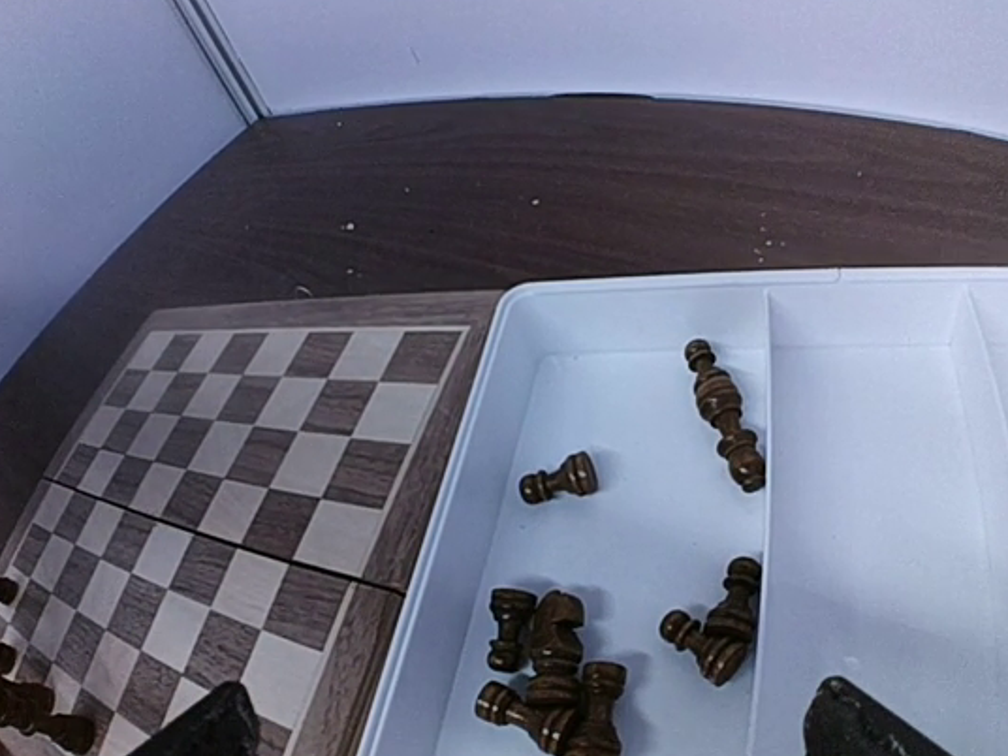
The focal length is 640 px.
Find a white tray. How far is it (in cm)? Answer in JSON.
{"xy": [931, 523], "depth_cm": 18.1}
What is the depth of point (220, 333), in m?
0.347
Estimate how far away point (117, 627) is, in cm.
23.1
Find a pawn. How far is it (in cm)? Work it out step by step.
Pixel: (576, 478)
Endpoints: (522, 494), (595, 469)
Apparent size = √((595 − 522)² + (494 − 469)²) = 77 px
Real size ≈ 2.8 cm
Distance from the camera = focal length × real size / apparent size = 640 × 2.8 / 77 = 23.3 cm
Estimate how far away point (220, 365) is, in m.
0.325
